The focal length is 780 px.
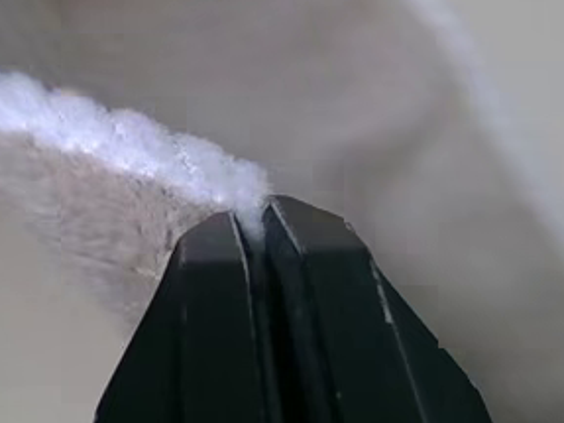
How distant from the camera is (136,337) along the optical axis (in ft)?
0.228

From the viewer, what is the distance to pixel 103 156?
0.307ft

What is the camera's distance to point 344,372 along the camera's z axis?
64mm

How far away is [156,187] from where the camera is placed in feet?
0.304

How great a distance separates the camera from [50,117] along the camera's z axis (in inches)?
3.80

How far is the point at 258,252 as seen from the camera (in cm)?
8.7

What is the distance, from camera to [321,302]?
7.0cm

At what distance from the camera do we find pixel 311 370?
0.067m

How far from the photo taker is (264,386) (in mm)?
64
